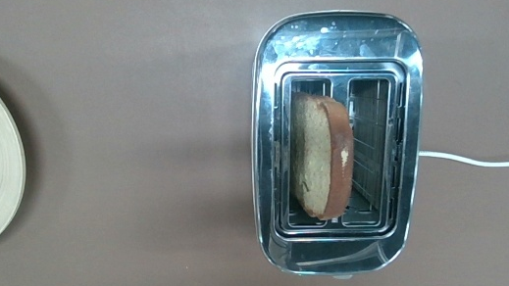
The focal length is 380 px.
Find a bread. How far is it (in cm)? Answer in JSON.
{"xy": [321, 133], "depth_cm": 31.5}
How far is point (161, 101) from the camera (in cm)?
52.2
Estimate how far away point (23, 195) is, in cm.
55.1
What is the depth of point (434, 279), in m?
0.578
